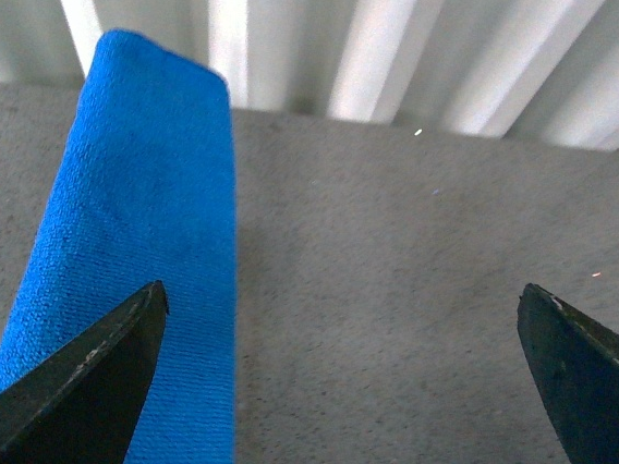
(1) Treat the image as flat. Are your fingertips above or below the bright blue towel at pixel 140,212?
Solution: In the image, the fingertips are below the bright blue towel at pixel 140,212.
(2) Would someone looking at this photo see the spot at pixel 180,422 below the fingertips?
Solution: Yes.
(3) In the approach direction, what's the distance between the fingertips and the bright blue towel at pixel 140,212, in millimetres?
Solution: That'd be 121 millimetres.
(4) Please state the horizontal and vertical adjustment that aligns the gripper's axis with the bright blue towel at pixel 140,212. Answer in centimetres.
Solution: The gripper should go 9.2 centimetres left and 4.7 centimetres down.
